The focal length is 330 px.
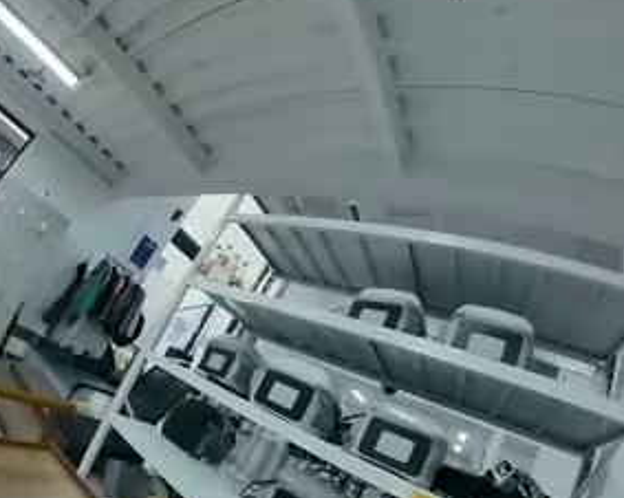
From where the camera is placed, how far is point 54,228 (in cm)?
330.2

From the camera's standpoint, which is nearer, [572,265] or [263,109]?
[572,265]

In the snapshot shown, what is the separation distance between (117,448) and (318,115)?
249.2 cm

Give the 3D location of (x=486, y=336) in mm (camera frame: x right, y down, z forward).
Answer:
(597, 266, 1055)

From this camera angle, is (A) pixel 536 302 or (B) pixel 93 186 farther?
(B) pixel 93 186

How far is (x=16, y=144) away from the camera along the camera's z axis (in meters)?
3.287

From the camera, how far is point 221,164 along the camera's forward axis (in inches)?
132.20

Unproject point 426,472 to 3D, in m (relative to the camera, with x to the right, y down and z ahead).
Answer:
(0.398, 0.702, 0.902)

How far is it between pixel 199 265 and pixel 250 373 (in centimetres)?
61.4

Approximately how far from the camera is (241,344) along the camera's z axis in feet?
5.015

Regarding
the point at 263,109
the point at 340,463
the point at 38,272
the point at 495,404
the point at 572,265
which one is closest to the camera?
the point at 340,463

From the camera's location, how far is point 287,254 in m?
1.962

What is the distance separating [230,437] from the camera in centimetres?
149.6

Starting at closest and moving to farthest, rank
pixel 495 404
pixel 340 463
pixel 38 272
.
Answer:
pixel 340 463 < pixel 495 404 < pixel 38 272

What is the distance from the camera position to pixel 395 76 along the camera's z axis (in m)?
1.933

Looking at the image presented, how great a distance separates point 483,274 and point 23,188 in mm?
4213

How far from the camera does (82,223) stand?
3.892 m

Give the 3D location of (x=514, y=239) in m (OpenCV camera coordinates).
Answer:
(1.868, -0.174, 2.975)

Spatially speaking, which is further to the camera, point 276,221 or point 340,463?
point 276,221

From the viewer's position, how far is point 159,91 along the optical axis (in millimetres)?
2807

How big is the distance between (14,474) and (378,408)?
1102 millimetres

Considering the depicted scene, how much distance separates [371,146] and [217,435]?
212.0cm

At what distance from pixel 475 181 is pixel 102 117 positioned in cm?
370.2
